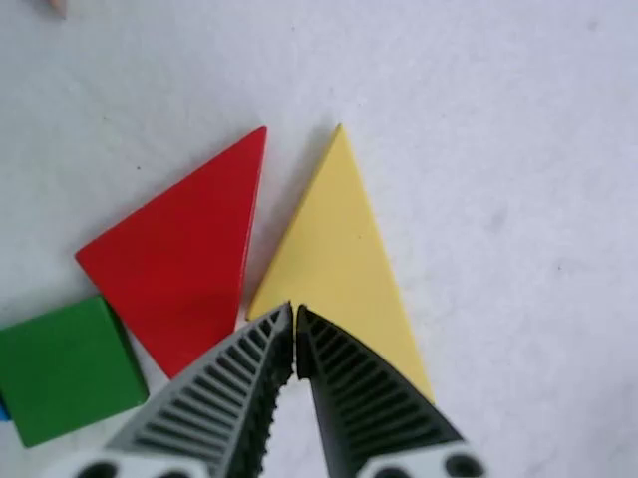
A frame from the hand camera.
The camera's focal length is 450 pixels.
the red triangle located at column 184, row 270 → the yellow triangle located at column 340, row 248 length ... 4.5 centimetres
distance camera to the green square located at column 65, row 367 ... 12.2 centimetres
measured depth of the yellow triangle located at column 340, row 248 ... 13.3 centimetres
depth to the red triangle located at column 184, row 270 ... 12.8 centimetres
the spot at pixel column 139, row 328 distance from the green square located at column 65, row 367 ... 2.1 centimetres
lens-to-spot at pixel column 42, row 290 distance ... 13.1 centimetres
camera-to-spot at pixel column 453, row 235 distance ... 14.5 centimetres
